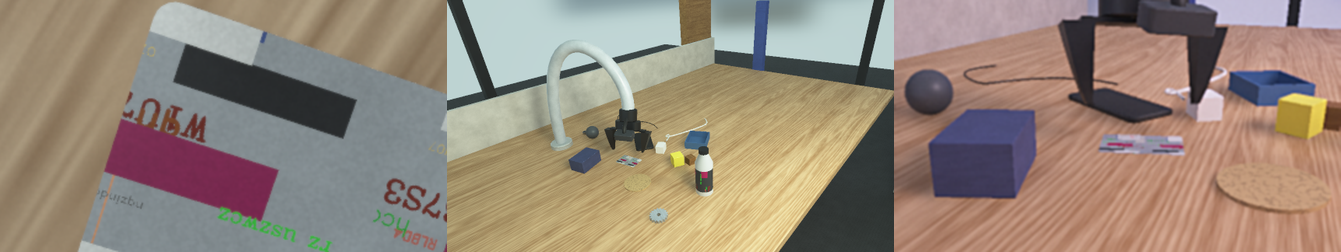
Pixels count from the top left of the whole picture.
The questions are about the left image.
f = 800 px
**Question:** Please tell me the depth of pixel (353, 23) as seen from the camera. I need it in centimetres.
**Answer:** 11.6 centimetres

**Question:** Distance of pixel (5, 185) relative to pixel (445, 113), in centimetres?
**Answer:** 6.6 centimetres

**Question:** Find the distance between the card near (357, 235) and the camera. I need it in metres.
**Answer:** 0.120 metres

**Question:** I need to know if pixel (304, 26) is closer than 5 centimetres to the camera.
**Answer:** no

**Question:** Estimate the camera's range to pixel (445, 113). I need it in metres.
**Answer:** 0.116 metres

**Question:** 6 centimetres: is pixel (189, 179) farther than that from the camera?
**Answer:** yes

